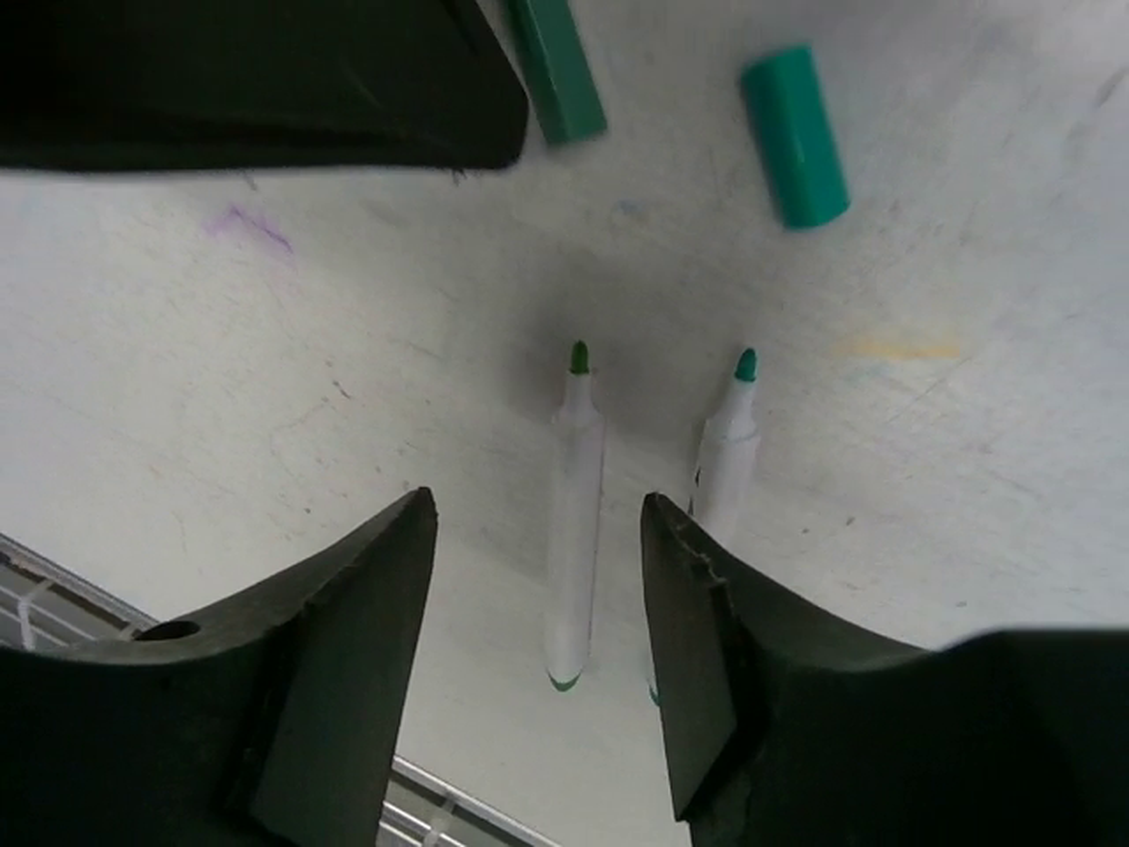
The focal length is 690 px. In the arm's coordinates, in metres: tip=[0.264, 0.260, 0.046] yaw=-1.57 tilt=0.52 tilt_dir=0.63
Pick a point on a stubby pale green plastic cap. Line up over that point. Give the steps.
Stubby pale green plastic cap: at (782, 92)
Where the gripper would land: (581, 442)
Error right in the image: about 0.038 m
Error up in the image: about 0.082 m
Image right, in the arm's axes = (cos(yaw), sin(yaw)) = (cos(-1.57), sin(-1.57)) = (0.001, -1.000)
Image up, in the arm's axes = (-sin(yaw), cos(yaw)) = (1.000, 0.001)
Move = error right * image right + error up * image up = 0.038 * (0.001, -1.000) + 0.082 * (1.000, 0.001) = (0.082, -0.038) m
Goal = tip + move = (0.264, 0.260) + (0.082, -0.038) = (0.346, 0.222) m
Length of the move = sqrt(0.082^2 + (-0.038)^2) = 0.090 m
Lined up before moving (within 0.02 m)? 0.090 >= 0.02, so no
